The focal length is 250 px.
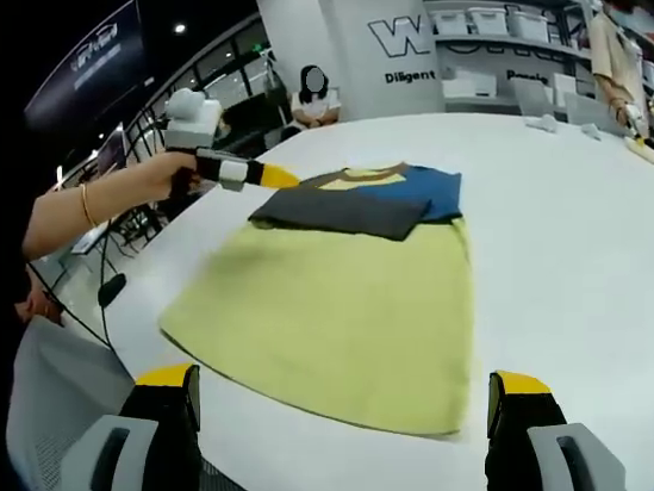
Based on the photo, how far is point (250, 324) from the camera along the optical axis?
0.242 meters

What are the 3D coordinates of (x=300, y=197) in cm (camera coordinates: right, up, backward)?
(-4.8, 8.8, -45.0)

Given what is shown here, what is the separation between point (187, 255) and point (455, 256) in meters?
0.442

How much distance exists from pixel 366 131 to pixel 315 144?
0.185 m

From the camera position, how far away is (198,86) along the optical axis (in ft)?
10.908

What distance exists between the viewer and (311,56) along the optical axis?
6.512 feet

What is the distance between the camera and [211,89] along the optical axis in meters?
3.319

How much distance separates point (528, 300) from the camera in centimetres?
16.6

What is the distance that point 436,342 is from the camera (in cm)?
17.1

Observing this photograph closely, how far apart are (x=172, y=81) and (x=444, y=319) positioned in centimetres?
540.6

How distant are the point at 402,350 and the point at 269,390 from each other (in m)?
0.112

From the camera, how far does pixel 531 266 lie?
19.2cm

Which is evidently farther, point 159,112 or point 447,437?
point 159,112

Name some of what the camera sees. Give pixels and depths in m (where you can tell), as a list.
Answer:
- half-folded T-shirt (350,280): 0.255 m
- desk (589,244)
- partly folded T-shirt (362,200): 0.376 m

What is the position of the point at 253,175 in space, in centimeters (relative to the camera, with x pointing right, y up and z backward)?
(-9.0, 8.5, -28.8)

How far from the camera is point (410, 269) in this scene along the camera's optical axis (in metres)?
0.242

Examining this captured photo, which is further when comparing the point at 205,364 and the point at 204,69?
the point at 204,69

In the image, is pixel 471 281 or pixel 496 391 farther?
pixel 471 281
